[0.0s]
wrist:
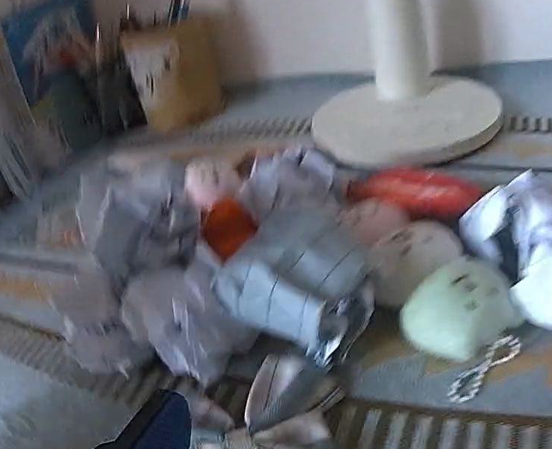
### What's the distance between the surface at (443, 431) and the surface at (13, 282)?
356 millimetres.

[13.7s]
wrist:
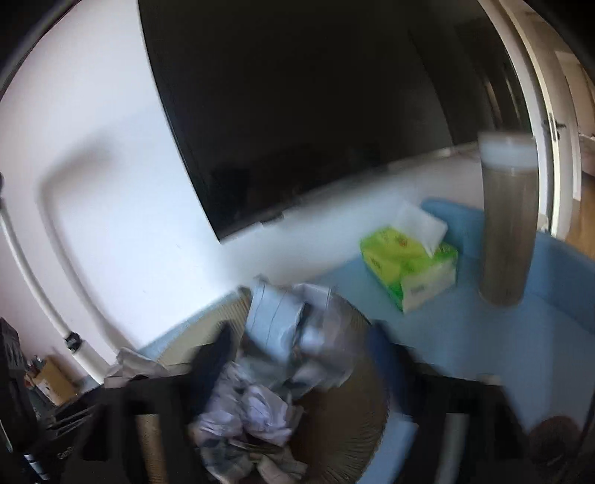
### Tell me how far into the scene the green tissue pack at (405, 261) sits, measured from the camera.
266 millimetres.

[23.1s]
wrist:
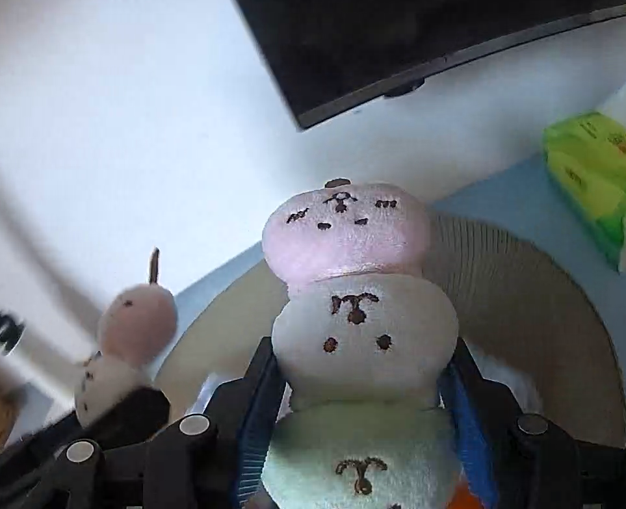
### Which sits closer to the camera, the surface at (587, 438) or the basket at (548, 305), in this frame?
The surface at (587, 438).

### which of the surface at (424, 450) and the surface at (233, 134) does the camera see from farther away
The surface at (233, 134).

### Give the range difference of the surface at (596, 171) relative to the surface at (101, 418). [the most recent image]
107 millimetres.

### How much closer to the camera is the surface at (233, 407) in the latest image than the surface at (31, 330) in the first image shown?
199 millimetres.

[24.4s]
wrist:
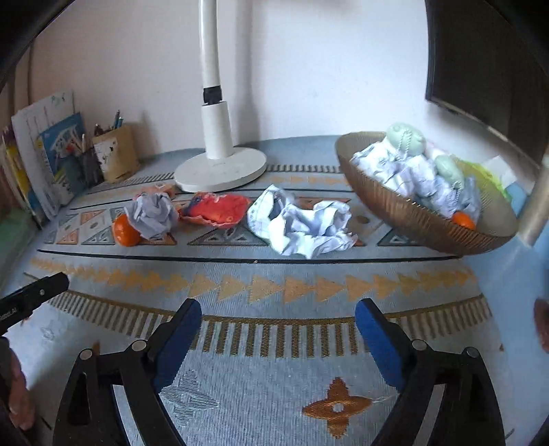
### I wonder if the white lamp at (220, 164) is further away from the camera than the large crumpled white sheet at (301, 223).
Yep.

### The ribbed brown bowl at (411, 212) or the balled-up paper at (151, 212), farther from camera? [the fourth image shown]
The balled-up paper.

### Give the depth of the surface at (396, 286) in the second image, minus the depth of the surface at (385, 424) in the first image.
92 millimetres.

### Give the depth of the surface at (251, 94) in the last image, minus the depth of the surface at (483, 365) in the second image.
173 millimetres.

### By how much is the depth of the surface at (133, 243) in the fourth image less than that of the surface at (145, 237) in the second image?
87 millimetres.

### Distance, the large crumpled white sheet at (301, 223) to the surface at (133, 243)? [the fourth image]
187 millimetres.

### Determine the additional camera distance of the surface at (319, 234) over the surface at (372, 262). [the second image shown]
50 millimetres.

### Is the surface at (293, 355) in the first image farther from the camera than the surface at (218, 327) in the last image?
Yep.

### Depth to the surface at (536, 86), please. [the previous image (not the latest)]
321 millimetres.

